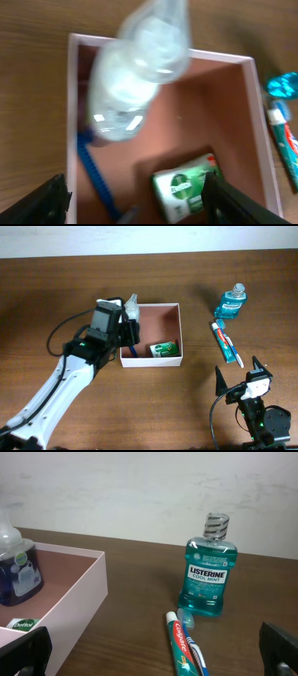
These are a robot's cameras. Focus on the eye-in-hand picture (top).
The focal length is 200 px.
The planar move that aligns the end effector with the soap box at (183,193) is 5.3 cm right and 11.1 cm down.
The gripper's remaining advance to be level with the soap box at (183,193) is 9.5 cm.
